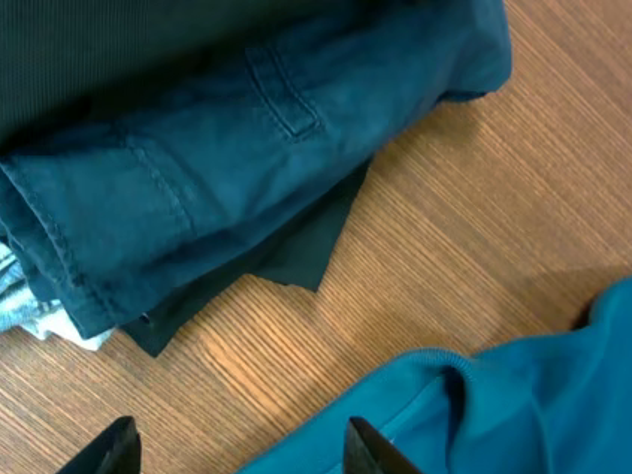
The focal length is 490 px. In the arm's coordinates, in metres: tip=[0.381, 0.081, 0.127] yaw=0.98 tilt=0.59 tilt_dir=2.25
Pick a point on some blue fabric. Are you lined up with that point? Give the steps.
Blue fabric: at (562, 431)
Where the gripper would land: (186, 368)
Offset right in the picture ≈ 0.203 m
Offset up in the picture ≈ -0.035 m
Picture right, in the arm's axes = (cos(yaw), sin(yaw)) = (cos(0.98), sin(0.98)) = (0.557, 0.830)
Picture up, in the arm's axes = (-sin(yaw), cos(yaw)) = (-0.830, 0.557)
Move = offset right · picture right + offset up · picture up = 0.203 · (0.557, 0.830) + (-0.035) · (-0.830, 0.557) = (0.142, 0.149) m
New position = tip + move = (0.381, 0.081) + (0.142, 0.149) = (0.523, 0.230) m
Length of the move = √(0.142² + 0.149²) = 0.206 m
Lined up (within 0.02 m)? 0.206 ≥ 0.02, so no
